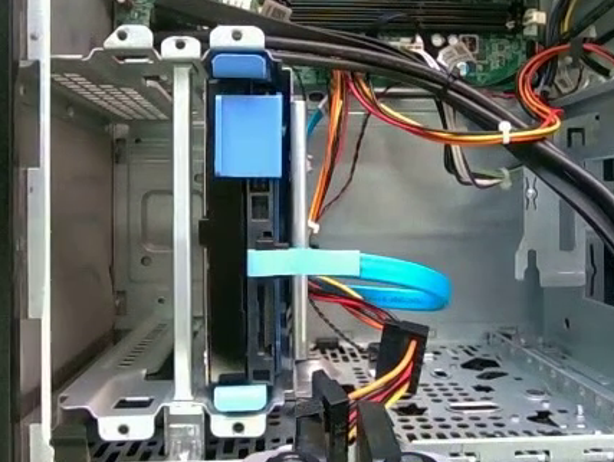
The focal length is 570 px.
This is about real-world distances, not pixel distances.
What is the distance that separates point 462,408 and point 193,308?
121 mm

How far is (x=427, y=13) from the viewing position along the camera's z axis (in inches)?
12.40

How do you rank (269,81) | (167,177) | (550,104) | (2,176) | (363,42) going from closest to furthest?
(2,176)
(269,81)
(363,42)
(550,104)
(167,177)

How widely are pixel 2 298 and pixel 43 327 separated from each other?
1.4 centimetres

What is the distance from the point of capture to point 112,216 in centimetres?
32.8

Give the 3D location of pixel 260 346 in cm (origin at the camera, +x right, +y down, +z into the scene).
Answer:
(-1.5, 3.7, 18.9)

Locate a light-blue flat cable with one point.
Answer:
(351, 272)

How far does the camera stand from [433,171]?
34.3cm

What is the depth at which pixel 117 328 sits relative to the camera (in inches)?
13.05

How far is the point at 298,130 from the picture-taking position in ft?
0.627

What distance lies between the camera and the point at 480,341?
0.343 meters

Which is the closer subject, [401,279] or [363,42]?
[401,279]

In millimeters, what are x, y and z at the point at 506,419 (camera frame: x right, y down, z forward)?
(77, 73, 223)

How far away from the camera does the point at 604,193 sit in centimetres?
22.6

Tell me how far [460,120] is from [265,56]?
0.630ft

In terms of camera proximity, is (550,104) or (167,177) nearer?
(550,104)

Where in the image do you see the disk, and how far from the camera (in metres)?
(239, 264), 0.186 metres

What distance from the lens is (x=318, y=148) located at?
32.5cm

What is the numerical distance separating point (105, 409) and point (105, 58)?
0.114m
